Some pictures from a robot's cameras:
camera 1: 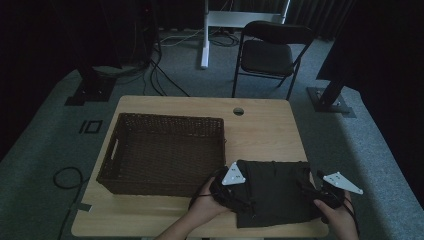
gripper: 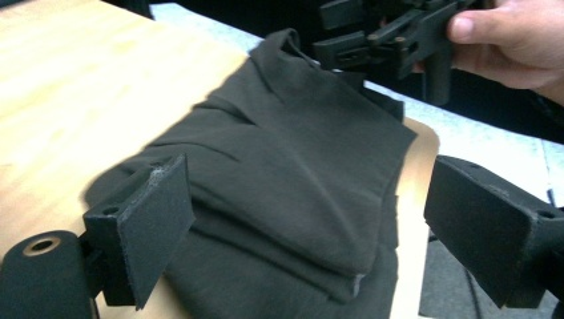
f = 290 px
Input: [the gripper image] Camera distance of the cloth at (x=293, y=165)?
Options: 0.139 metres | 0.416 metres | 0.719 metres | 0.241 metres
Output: 0.241 metres
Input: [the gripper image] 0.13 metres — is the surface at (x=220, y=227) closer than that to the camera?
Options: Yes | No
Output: No
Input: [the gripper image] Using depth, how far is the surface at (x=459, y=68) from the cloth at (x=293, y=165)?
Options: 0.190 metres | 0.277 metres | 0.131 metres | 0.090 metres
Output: 0.190 metres
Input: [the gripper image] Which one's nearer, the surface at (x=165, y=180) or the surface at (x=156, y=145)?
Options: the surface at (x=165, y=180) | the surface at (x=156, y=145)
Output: the surface at (x=165, y=180)
